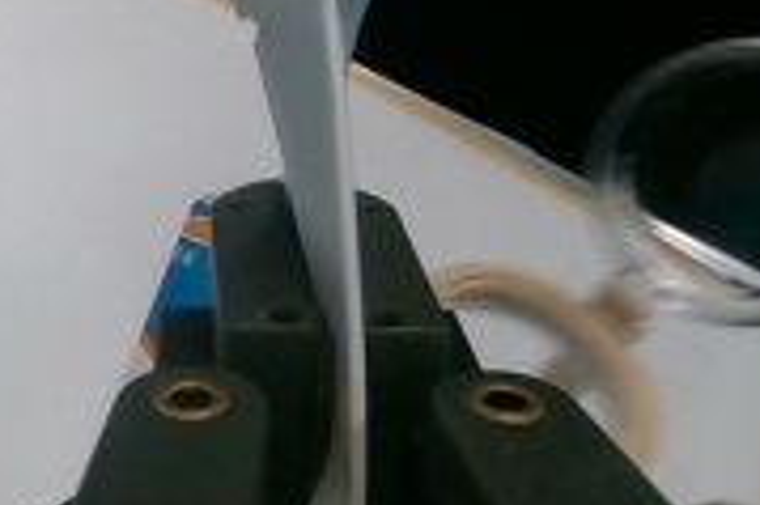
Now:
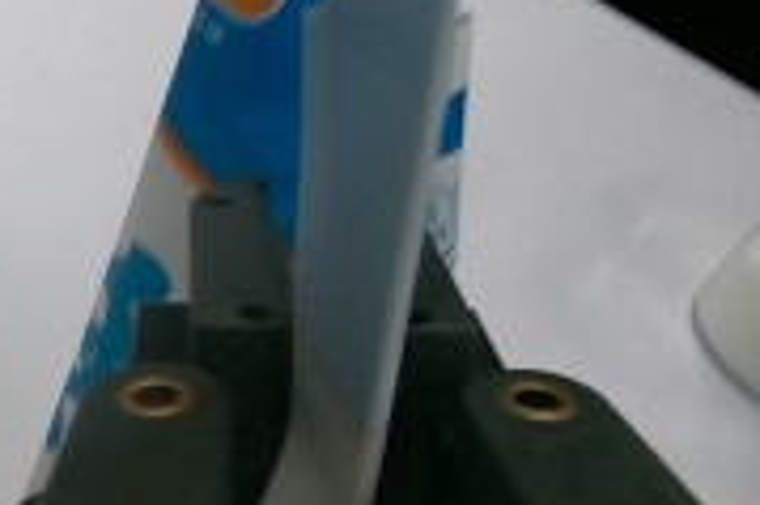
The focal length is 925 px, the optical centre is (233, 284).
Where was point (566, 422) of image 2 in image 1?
on the gripper
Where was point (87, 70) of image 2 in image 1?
out of view
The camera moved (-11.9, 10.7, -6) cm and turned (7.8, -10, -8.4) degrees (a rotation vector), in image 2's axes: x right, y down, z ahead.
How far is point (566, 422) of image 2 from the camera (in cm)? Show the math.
In image 1: it moves with the camera, so can't triangulate
Depth by eye ≈ 7.5 cm
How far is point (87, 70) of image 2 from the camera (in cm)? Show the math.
In image 1: out of view, so can't triangulate
Depth by eye ≈ 37.4 cm
